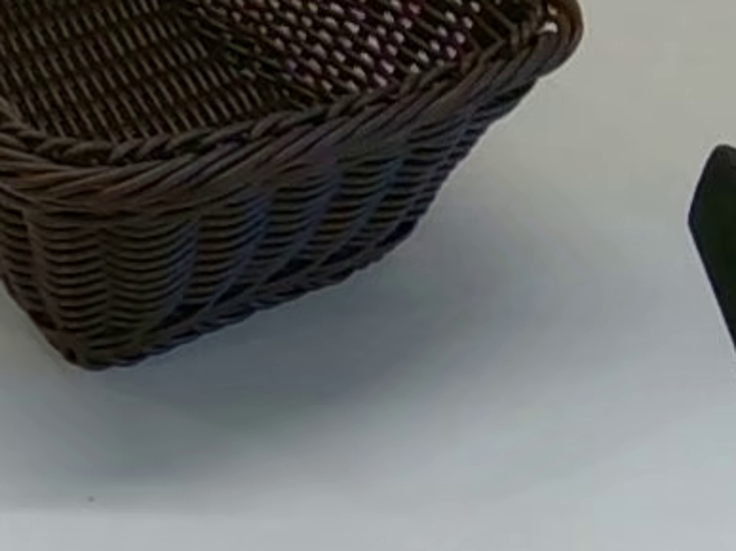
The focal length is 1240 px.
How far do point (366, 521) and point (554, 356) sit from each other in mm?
102

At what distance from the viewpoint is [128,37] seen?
52.0 centimetres

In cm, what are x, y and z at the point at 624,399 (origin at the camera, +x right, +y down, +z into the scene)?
(8.0, 4.0, 43.1)

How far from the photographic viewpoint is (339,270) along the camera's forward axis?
42.9 centimetres

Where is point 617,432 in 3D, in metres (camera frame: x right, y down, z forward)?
(0.075, 0.050, 0.420)

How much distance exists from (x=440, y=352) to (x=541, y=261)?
6.6 centimetres

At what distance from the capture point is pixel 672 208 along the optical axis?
1.682 ft

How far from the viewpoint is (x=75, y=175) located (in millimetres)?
315

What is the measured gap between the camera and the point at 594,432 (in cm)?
41.8

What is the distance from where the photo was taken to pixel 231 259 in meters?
0.372

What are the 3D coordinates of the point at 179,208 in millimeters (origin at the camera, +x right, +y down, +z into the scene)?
(-51, -18, 330)

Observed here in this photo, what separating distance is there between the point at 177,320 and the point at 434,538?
0.330ft

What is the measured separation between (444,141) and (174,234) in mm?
91

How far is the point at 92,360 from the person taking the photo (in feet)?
1.270

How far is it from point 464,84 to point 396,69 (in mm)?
100

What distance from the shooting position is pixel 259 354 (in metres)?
0.415

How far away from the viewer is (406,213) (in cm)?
42.2
